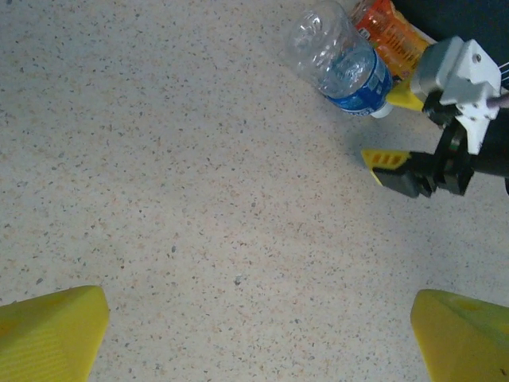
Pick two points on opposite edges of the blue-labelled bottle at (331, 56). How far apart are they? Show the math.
Physical size ~ 12.6 cm
Edges: (301, 17), (375, 112)
Apparent size = sqrt((375 - 301)**2 + (112 - 17)**2) = 120 px
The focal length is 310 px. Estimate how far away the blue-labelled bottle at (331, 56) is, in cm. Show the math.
Depth = focal length * physical size / apparent size = 310 * 12.6 / 120 = 32.5 cm
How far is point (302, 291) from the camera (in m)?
0.303
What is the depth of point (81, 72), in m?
0.253
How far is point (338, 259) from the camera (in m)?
0.328
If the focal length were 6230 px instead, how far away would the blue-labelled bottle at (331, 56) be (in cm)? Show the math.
Depth = focal length * physical size / apparent size = 6230 * 12.6 / 120 = 654.1 cm
